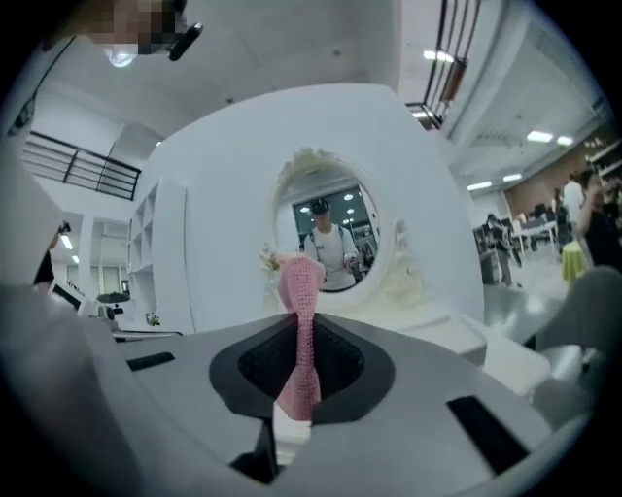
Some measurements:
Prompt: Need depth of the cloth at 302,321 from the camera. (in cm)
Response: Roughly 9.8 centimetres.

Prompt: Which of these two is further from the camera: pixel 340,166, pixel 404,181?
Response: Pixel 340,166.

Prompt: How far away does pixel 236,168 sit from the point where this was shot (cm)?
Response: Roughly 81.7 centimetres.

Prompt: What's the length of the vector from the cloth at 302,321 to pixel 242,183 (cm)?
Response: Roughly 88.4 centimetres.

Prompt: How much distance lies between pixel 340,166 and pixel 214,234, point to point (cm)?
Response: Roughly 80.9 centimetres.

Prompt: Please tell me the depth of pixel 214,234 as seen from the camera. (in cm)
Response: Roughly 80.9 centimetres.

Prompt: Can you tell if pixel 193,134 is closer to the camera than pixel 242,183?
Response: Nope.

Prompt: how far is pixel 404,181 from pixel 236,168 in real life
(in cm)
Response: Roughly 93.7 centimetres.

